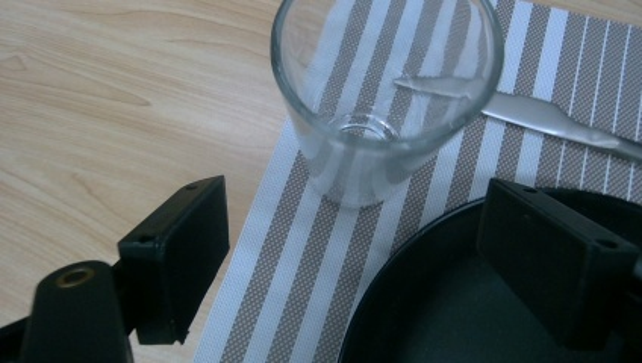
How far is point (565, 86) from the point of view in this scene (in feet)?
0.662

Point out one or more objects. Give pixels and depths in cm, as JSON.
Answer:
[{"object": "knife", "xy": [545, 117], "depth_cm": 19.3}]

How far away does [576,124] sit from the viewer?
190mm

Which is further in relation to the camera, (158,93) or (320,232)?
(158,93)

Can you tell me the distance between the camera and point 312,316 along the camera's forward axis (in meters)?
0.175

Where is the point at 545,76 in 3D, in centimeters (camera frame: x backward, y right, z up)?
(-20.4, 14.1, 6.5)

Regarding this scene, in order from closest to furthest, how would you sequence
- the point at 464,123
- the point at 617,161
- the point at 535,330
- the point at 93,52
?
1. the point at 464,123
2. the point at 535,330
3. the point at 617,161
4. the point at 93,52

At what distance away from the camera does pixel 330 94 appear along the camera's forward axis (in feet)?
0.574

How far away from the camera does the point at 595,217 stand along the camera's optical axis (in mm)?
162

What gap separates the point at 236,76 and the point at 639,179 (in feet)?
0.808

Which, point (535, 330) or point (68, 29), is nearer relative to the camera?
point (535, 330)

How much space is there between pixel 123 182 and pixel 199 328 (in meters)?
0.098

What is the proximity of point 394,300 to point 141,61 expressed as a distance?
0.707ft

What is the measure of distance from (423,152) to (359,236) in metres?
0.100

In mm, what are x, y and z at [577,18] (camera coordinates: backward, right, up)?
(-213, 167, 106)

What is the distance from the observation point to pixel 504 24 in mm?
214

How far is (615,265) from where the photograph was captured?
61 mm

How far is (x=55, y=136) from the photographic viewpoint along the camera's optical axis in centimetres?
20.7
